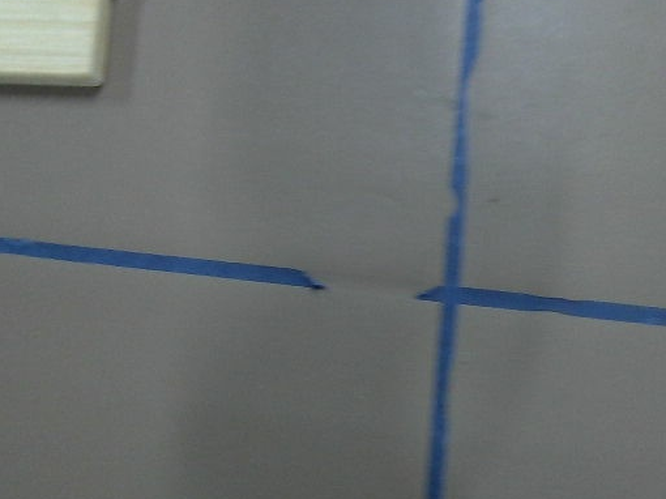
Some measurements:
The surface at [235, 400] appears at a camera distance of 353 mm.
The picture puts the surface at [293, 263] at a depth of 357 mm.
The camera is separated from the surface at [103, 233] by 374 mm.
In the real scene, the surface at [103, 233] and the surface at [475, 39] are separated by 253 mm, point to point.
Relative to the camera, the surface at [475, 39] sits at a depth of 357 mm.
